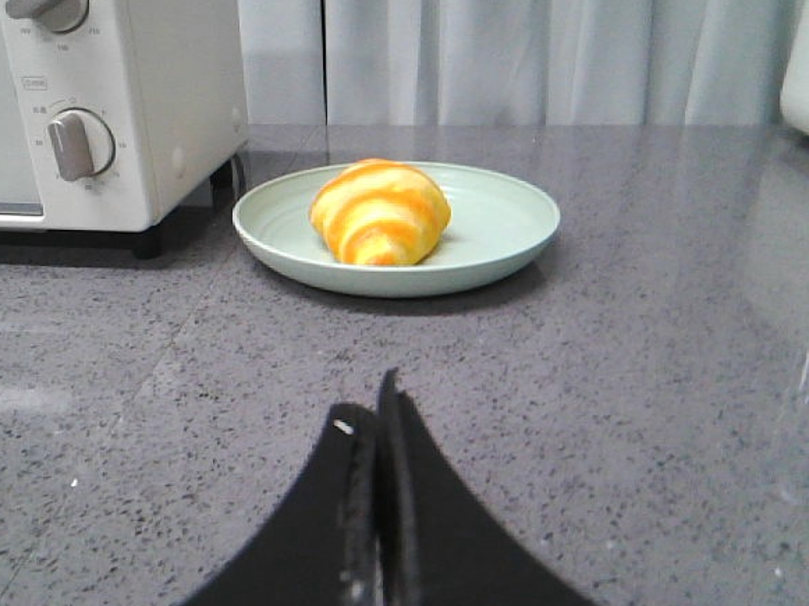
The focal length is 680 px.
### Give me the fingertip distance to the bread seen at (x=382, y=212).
Approximately 268 millimetres

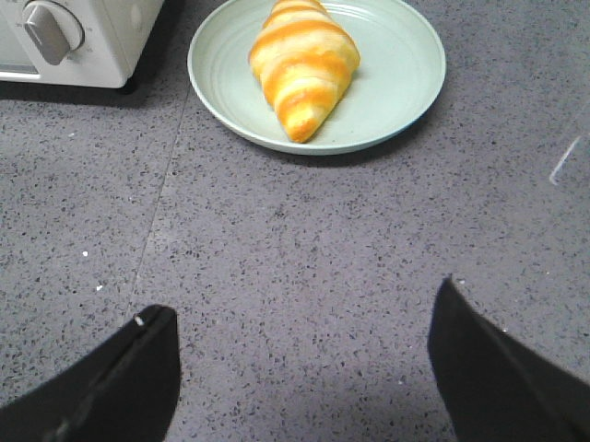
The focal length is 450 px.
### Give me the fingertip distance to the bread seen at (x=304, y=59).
Approximately 248 millimetres

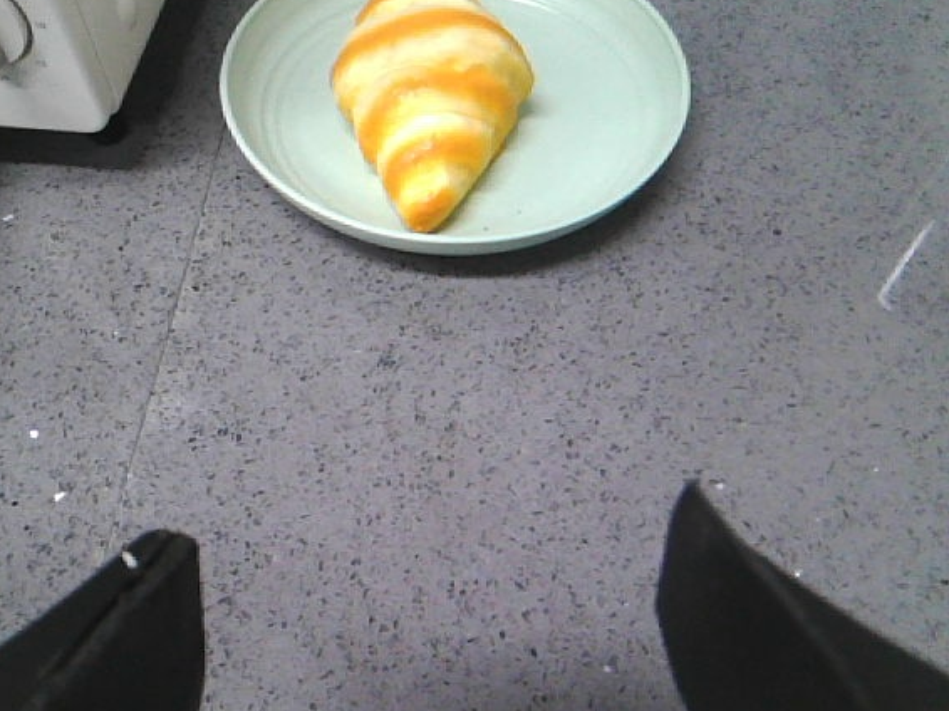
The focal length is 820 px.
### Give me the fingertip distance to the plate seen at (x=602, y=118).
Approximately 294 millimetres

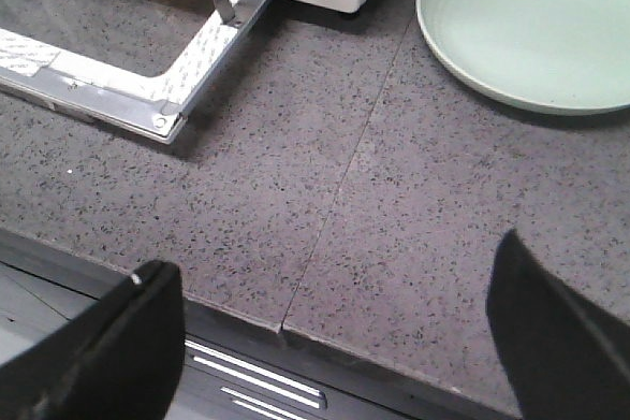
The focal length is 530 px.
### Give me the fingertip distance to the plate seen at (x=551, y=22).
Approximately 374 millimetres

